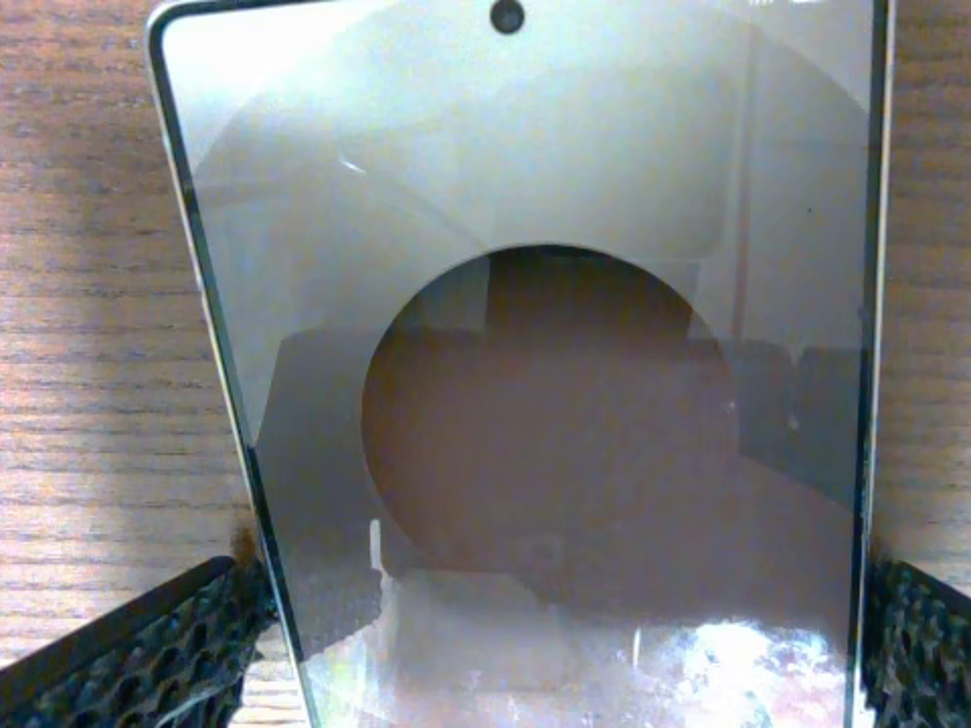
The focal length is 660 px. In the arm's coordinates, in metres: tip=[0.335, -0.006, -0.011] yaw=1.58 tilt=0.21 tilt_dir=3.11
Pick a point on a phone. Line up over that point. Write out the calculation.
Phone: pixel (531, 199)
Spot straight below the gripper: (554, 597)
Error right in the image ≈ -0.003 m
Error up in the image ≈ 0.056 m
Image right, in the arm's axes = (cos(yaw), sin(yaw)) = (cos(1.58), sin(1.58)) = (-0.009, 1.000)
Image up, in the arm's axes = (-sin(yaw), cos(yaw)) = (-1.000, -0.009)
Move = error right × image right + error up × image up = -0.003 × (-0.009, 1.000) + 0.056 × (-1.000, -0.009) = (-0.056, -0.004) m
Target = tip + move = (0.335, -0.006) + (-0.056, -0.004) = (0.279, -0.010) m
Distance to move = √((-0.056)² + (-0.004)²) = 0.056 m
Lined up to begin with (within 0.02 m)? 0.056 ≥ 0.02, so no
